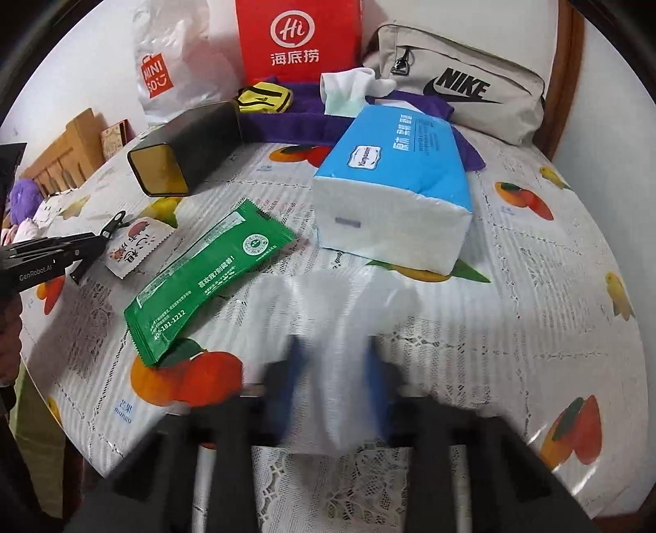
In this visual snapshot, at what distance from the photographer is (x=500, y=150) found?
0.297 metres

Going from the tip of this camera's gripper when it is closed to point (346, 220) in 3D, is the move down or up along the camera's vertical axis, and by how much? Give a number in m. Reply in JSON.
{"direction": "up", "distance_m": 0.070}

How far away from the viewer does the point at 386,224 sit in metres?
0.135

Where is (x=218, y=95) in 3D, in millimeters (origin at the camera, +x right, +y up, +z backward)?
(-234, 374, -375)

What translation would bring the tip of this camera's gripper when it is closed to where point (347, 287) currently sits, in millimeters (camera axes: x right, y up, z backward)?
(7, 31, -18)

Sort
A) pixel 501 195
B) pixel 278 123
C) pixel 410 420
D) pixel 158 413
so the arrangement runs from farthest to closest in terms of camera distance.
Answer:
pixel 278 123 > pixel 501 195 > pixel 158 413 > pixel 410 420

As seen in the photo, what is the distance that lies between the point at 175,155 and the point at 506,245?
0.969ft

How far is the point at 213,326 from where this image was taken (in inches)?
5.20

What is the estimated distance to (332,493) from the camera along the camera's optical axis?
0.082m

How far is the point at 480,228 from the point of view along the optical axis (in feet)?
0.596

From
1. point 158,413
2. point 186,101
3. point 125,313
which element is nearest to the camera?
point 158,413

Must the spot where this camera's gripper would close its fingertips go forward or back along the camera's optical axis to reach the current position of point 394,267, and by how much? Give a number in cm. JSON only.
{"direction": "forward", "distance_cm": 2.8}

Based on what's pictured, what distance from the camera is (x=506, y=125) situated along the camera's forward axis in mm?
310

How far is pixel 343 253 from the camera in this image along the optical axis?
0.164 metres

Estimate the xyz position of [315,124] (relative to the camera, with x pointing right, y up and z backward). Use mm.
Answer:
(-20, 170, -242)

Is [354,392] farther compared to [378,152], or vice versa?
[378,152]

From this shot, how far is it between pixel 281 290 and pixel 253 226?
5.1 centimetres

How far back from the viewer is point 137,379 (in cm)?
10.9

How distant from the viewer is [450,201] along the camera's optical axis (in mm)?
114

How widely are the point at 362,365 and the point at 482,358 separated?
0.227 ft

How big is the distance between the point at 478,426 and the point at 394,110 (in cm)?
23.8

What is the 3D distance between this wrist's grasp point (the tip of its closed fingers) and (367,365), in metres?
0.022

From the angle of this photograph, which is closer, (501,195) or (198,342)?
(198,342)

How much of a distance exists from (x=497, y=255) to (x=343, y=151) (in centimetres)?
13.7

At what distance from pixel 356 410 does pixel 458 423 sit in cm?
5.5

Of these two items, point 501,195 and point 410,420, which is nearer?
point 410,420

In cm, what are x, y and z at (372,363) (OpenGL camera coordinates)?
(1.7, -3.7, -10.4)
